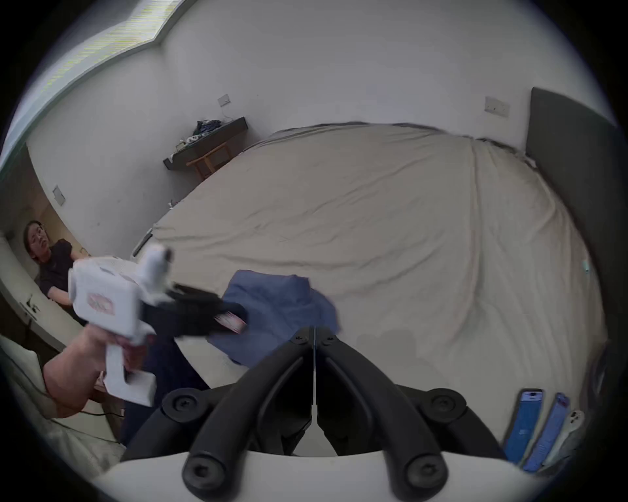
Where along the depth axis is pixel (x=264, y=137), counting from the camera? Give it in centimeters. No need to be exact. 152 cm
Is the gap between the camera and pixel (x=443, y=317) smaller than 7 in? no
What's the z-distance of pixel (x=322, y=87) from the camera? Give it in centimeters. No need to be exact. 97 cm
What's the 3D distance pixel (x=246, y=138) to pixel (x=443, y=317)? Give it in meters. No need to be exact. 2.06 m
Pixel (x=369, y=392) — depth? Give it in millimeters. 50 mm
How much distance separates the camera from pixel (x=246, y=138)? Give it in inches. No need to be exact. 63 in
